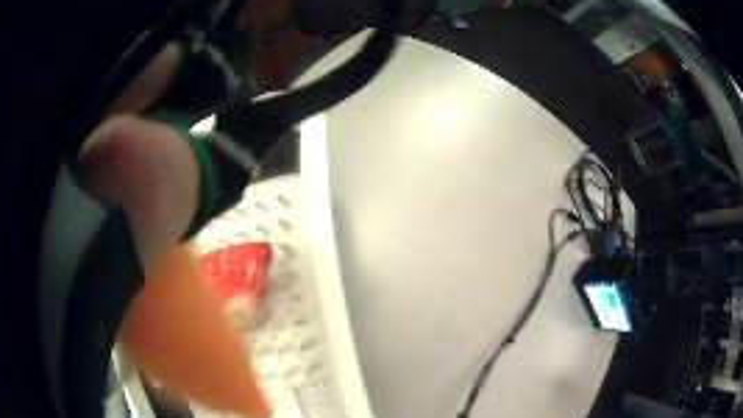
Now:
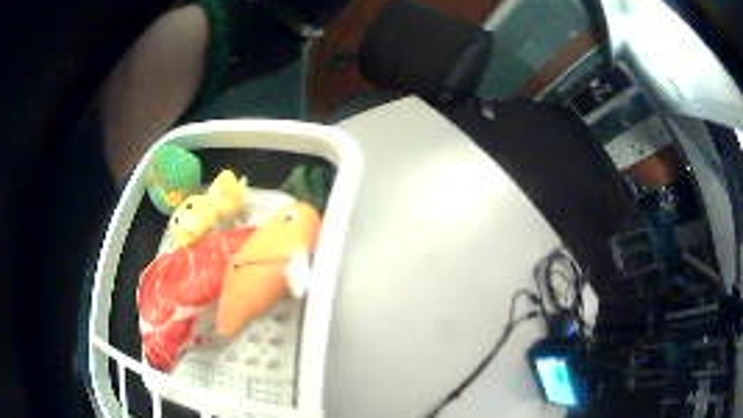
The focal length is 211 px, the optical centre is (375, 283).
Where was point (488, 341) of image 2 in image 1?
[533, 273]
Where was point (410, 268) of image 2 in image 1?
[429, 214]
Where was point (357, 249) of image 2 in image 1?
[364, 209]
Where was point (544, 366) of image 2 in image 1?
[594, 292]
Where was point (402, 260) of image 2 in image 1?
[417, 207]
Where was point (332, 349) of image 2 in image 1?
[369, 325]
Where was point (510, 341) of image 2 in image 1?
[556, 269]
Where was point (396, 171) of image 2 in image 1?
[380, 108]
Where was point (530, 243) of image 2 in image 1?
[554, 153]
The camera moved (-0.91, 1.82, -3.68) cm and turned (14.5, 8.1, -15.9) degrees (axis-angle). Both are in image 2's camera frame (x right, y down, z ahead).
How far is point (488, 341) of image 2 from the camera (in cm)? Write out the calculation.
Match in image 1: (533, 273)
Lens distortion: too large to triangulate
Depth by eye ≈ 31.9 cm
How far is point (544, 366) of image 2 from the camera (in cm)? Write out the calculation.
Match in image 1: (594, 292)
Lens distortion: too large to triangulate
Depth by eye ≈ 28.8 cm
